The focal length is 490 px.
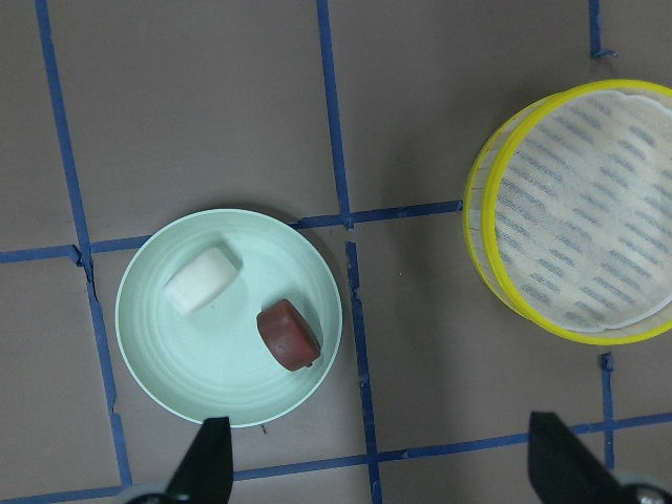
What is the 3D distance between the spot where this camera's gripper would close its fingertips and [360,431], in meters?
0.347

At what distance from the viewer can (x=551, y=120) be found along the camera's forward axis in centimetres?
42.4

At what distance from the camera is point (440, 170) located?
18.01 inches

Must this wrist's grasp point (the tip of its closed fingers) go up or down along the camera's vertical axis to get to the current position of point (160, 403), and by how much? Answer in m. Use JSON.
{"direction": "down", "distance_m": 0.078}

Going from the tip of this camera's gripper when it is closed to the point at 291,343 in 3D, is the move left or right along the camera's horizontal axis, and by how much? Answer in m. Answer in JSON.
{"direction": "left", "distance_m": 0.055}

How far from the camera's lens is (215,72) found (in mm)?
438

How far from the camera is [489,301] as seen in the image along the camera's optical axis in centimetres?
47.5

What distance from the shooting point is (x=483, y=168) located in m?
0.424

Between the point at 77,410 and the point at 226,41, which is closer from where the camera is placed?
the point at 226,41

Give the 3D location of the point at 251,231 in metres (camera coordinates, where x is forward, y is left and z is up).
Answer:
(0.445, 0.080, 0.021)

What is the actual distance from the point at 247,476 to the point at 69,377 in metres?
0.197

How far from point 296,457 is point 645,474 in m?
0.363

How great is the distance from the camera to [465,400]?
48.6 centimetres

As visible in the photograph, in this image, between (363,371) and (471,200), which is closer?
(471,200)

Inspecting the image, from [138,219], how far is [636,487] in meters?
0.434

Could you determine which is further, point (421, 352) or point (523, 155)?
point (421, 352)

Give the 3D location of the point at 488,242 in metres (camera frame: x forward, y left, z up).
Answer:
(0.401, -0.124, 0.010)

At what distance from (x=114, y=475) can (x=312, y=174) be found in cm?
35.2

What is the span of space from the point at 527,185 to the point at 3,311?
495mm

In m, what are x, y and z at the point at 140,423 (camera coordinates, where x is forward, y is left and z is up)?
(0.474, 0.194, -0.166)

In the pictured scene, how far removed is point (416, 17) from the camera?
0.439 m

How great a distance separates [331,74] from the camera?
0.442 m

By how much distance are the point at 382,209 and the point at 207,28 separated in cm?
22.6

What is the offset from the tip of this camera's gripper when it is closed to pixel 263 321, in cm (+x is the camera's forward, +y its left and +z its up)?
(28.0, 8.1, -0.4)

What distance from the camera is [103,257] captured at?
45.3 cm
